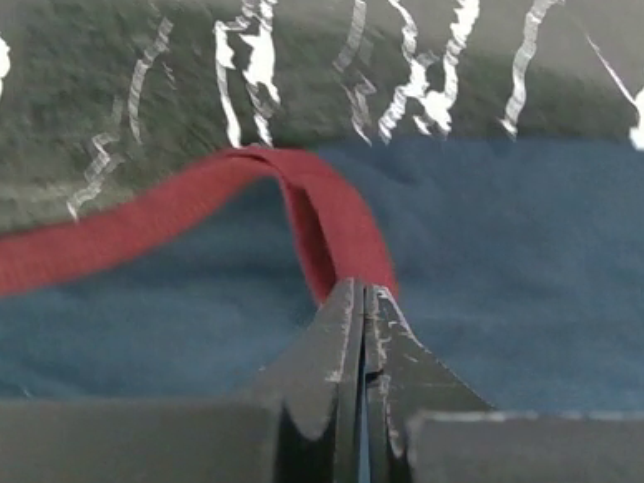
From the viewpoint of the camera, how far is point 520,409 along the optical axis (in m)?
0.079

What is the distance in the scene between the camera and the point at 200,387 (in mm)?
226

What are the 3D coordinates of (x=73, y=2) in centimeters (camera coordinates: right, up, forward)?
(-8.2, 7.9, 21.7)

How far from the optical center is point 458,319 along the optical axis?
0.776 feet

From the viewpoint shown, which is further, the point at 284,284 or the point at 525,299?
the point at 525,299

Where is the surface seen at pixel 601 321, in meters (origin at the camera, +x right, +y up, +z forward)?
(0.110, -0.031, 0.247)

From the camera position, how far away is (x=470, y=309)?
9.33 inches

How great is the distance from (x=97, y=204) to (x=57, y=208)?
13 mm

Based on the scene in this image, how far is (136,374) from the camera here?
0.727 ft

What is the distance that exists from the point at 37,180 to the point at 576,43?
0.656 ft

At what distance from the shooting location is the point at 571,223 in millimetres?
242

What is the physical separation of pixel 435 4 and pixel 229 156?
0.306 feet

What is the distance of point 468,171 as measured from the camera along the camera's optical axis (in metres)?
0.236

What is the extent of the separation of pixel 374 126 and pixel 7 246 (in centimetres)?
12.5

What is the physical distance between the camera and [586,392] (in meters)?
0.249

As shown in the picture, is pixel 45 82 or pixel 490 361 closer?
pixel 45 82

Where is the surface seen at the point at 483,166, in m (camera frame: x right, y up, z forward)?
(0.060, 0.028, 0.237)

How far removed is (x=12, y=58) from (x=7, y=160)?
0.033 meters

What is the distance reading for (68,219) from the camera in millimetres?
223

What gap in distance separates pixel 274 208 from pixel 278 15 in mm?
68

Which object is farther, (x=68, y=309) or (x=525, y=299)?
(x=525, y=299)
